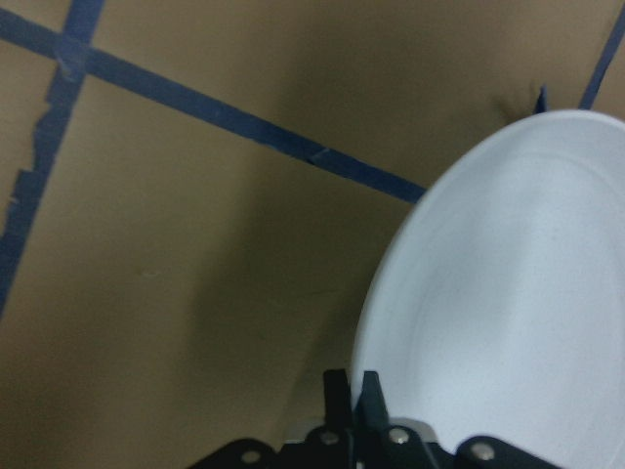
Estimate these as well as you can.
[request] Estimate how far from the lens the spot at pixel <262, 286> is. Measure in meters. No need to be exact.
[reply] 0.21 meters
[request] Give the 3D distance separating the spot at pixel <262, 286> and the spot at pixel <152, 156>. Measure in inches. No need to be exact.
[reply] 3 inches
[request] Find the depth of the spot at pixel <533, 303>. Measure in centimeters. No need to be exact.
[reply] 21 centimeters
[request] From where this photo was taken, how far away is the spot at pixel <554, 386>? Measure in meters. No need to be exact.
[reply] 0.21 meters
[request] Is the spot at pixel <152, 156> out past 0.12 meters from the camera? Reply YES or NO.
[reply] YES
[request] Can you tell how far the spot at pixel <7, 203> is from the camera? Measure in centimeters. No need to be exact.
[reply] 17 centimeters
